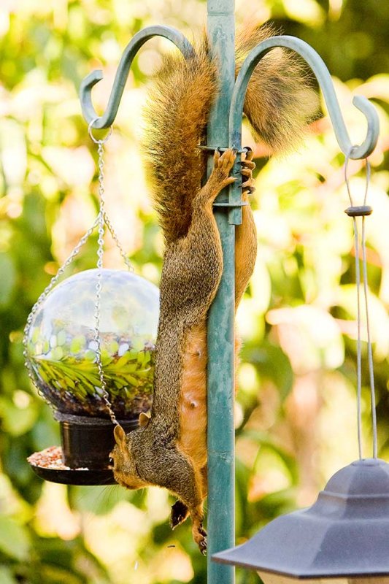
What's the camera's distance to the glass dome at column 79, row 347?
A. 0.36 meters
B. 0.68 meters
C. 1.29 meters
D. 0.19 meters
C.
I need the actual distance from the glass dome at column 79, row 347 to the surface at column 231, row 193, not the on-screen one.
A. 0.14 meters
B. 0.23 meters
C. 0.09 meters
B.
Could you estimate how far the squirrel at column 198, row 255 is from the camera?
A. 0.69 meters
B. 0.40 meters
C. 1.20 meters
C.
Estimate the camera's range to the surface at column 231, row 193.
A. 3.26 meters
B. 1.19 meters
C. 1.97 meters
B.
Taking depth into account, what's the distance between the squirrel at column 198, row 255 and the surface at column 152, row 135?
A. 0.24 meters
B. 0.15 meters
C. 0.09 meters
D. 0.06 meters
B.
